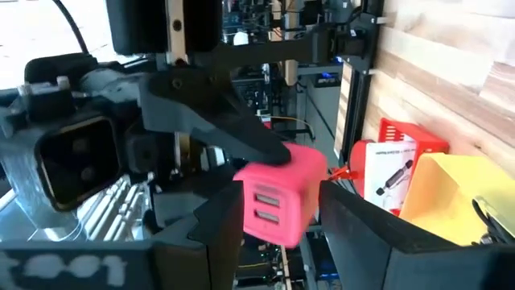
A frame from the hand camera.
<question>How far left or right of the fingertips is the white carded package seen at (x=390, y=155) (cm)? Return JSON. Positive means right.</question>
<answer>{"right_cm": 19.8}</answer>
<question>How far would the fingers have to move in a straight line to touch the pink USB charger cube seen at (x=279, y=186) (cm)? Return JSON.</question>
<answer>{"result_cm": 0.5}</answer>
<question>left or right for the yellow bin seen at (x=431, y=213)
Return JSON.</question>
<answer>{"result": "right"}</answer>
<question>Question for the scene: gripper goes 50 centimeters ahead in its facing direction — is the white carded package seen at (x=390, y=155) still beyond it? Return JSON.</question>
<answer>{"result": false}</answer>
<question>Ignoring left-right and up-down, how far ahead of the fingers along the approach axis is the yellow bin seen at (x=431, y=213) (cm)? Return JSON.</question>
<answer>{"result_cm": 25.5}</answer>
